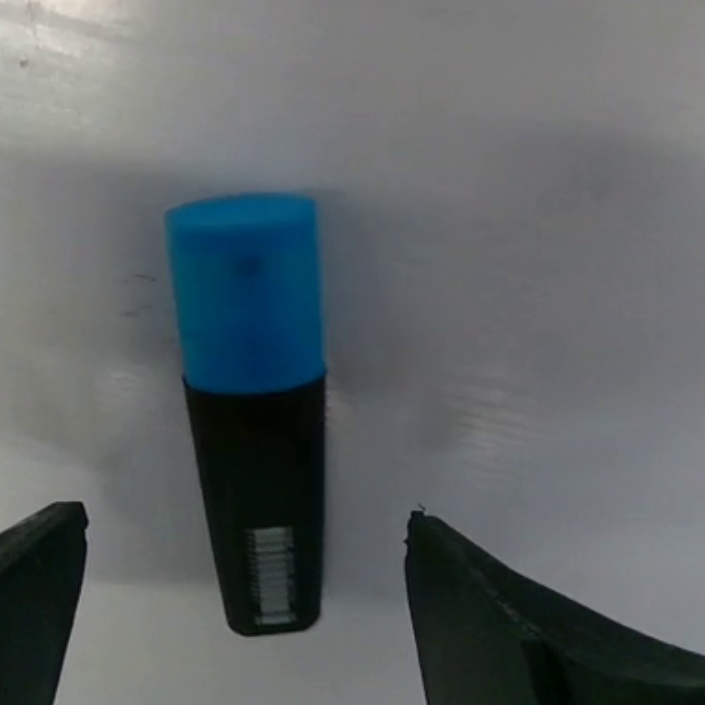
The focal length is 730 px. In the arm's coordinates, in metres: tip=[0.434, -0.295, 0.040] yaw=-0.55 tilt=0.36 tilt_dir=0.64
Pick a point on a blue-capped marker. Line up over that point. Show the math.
Blue-capped marker: pixel (256, 457)
Going straight down, the gripper lands at: (238, 510)
Error right in the image ≈ 0.003 m
Error up in the image ≈ 0.014 m
Image right, in the arm's axes = (cos(yaw), sin(yaw)) = (cos(-0.55), sin(-0.55)) = (0.853, -0.523)
Image up, in the arm's axes = (-sin(yaw), cos(yaw)) = (0.523, 0.853)
Move = error right × image right + error up × image up = 0.003 × (0.853, -0.523) + 0.014 × (0.523, 0.853) = (0.010, 0.010) m
New position = tip + move = (0.434, -0.295) + (0.010, 0.010) = (0.444, -0.285) m
Length of the move = √(0.010² + 0.010²) = 0.014 m
Lined up to begin with (within 0.02 m)? 0.014 < 0.02, so yes
